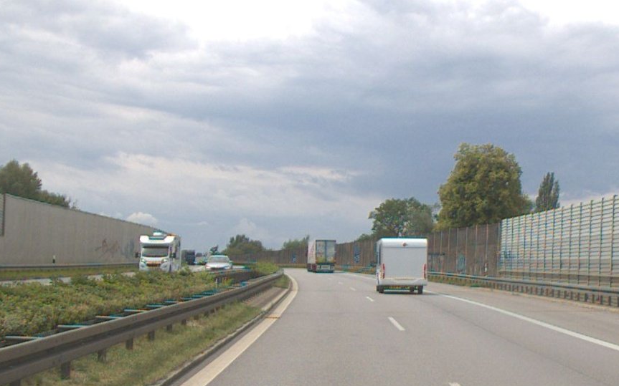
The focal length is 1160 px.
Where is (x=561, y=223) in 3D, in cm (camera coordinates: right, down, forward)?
(1255, 144, 5704)

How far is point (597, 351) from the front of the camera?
69.0ft

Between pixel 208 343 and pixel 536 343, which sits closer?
pixel 208 343

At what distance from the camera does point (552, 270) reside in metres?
58.5

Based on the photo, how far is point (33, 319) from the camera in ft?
42.5

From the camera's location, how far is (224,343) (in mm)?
21171

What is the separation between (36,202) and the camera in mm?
76936

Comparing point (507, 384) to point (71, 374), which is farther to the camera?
point (507, 384)

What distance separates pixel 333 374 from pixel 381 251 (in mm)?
43432

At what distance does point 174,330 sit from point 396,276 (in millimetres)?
35204

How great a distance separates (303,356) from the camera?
762 inches

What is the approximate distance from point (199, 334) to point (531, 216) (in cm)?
4657

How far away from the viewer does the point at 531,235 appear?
213 feet

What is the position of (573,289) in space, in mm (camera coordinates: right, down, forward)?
(10990, 3822, 47551)

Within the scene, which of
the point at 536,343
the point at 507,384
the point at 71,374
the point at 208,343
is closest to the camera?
the point at 71,374

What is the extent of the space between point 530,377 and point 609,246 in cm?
3275

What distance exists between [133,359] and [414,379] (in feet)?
12.5

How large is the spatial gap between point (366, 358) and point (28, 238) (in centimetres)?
5933

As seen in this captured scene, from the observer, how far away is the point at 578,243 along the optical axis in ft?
174

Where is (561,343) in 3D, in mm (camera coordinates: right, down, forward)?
(5159, 2942, 23376)

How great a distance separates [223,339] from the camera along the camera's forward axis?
21943 millimetres

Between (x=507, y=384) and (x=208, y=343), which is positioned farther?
(x=208, y=343)

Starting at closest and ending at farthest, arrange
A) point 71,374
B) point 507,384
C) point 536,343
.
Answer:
point 71,374
point 507,384
point 536,343
